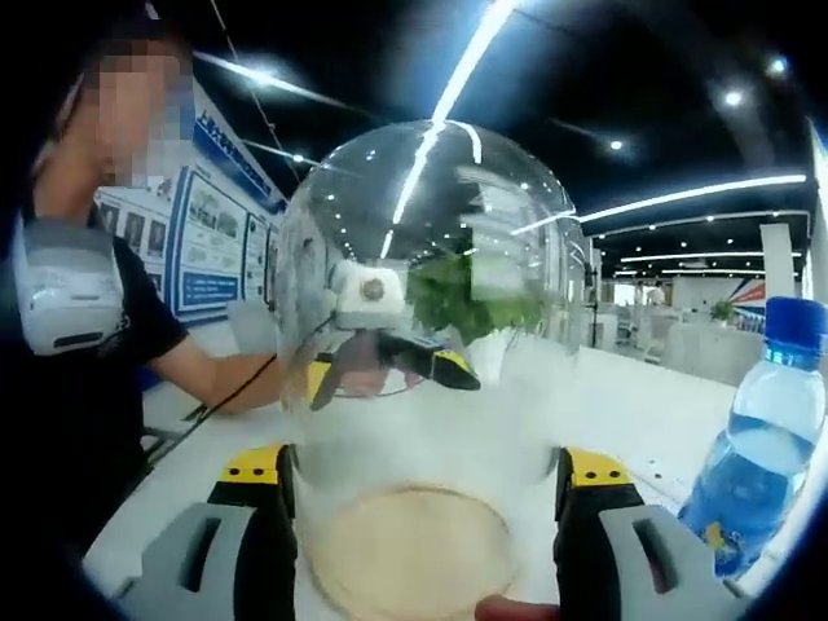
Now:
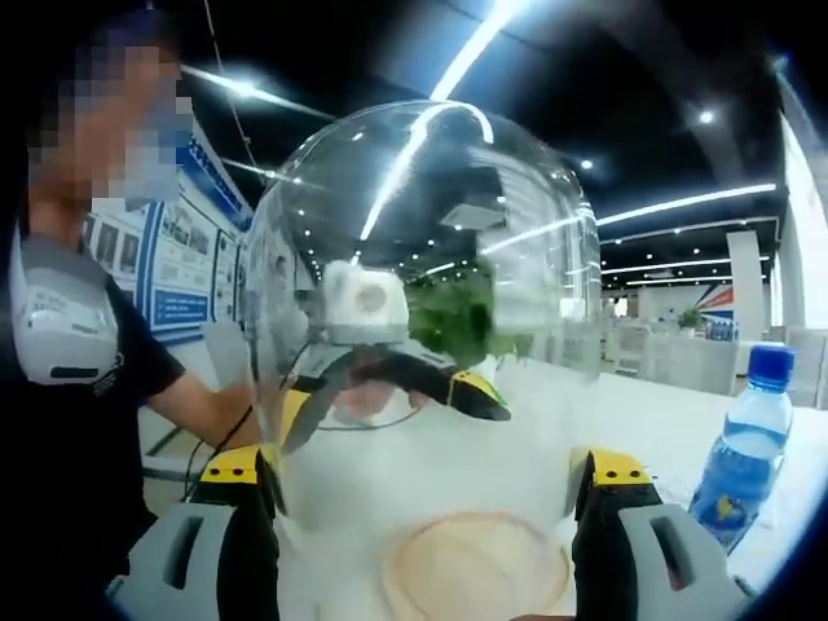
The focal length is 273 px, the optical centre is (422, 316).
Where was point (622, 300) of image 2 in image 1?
[657, 289]
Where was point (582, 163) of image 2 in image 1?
[612, 143]
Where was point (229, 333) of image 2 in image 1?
[256, 311]
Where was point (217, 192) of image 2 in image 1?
[244, 176]
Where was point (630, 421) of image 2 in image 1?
[642, 409]
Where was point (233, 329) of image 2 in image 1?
[260, 308]
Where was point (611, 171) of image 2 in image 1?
[639, 153]
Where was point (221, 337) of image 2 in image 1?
[247, 315]
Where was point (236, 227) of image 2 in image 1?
[265, 210]
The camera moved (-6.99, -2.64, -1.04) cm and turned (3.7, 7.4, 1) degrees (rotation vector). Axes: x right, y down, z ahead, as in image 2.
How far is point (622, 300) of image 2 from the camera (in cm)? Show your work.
Same point in image 1: (657, 289)
Lens distortion: too large to triangulate
Depth: about 394.7 cm
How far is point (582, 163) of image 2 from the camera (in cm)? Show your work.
Same point in image 1: (612, 143)
Lens distortion: too large to triangulate
Depth: about 230.0 cm
